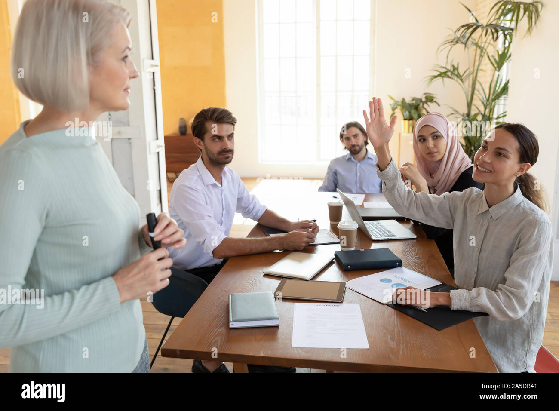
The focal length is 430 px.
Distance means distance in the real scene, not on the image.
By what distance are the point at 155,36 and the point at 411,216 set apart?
276 centimetres

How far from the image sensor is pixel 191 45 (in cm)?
838

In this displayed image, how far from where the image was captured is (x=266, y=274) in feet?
5.75

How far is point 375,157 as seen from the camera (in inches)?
161

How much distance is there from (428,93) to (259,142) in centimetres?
333

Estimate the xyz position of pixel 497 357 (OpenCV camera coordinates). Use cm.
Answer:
(81, 56, 161)

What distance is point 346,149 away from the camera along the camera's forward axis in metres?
4.15

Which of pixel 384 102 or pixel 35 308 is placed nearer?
pixel 35 308

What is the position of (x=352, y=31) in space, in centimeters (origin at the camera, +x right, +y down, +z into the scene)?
(138, -329, 823)

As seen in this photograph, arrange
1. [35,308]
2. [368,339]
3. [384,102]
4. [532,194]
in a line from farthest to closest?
1. [384,102]
2. [532,194]
3. [368,339]
4. [35,308]

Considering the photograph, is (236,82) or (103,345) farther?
(236,82)

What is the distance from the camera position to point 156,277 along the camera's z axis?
993mm

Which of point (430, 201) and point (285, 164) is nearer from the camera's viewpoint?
point (430, 201)

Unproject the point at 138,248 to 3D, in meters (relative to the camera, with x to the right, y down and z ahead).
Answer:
(-0.36, 0.11, 1.12)

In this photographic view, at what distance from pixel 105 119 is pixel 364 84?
5989mm

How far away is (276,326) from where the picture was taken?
1.34 m

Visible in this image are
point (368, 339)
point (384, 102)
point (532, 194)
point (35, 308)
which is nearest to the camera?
point (35, 308)

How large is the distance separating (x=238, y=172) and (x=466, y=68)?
4.69m

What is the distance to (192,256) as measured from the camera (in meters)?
2.39

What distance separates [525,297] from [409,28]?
745 centimetres

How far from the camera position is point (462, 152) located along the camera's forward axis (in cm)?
266

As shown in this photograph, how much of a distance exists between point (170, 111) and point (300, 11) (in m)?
3.16

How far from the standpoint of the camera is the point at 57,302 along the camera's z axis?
0.88 metres
